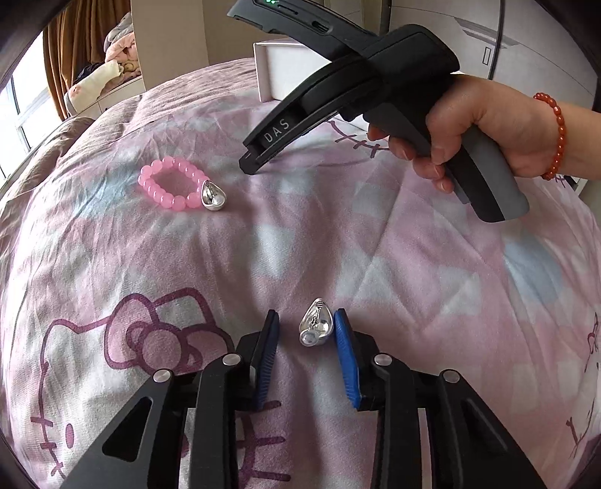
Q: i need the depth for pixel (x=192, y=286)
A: 12 cm
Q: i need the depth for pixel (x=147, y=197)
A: 16 cm
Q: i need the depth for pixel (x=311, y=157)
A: 21 cm
